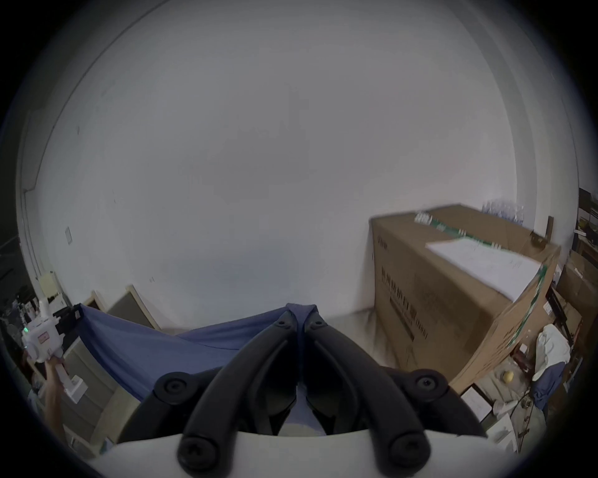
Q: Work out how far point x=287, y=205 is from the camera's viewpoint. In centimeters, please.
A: about 68.6 centimeters
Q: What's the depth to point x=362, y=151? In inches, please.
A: about 23.9 inches
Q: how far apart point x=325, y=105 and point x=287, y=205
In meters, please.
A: about 0.428 meters
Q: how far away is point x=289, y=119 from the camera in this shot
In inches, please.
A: about 22.5 inches
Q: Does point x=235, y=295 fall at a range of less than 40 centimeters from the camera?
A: no
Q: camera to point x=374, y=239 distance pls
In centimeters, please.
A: about 71.0 centimeters
